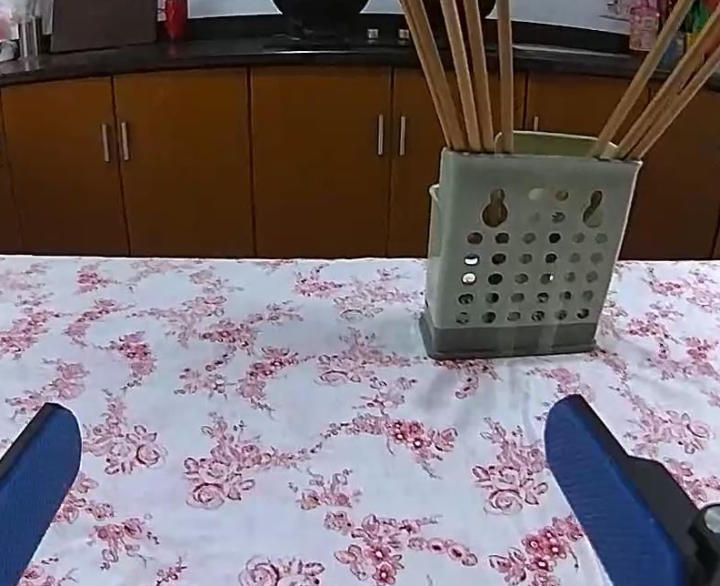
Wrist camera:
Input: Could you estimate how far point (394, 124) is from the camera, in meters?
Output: The depth is 1.436 meters.
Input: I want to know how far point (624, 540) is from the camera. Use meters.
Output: 0.083 meters from the camera.
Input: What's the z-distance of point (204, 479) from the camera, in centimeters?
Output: I'd estimate 26.7 centimeters.
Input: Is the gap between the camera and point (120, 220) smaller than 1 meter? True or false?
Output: False
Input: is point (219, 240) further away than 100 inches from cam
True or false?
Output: False
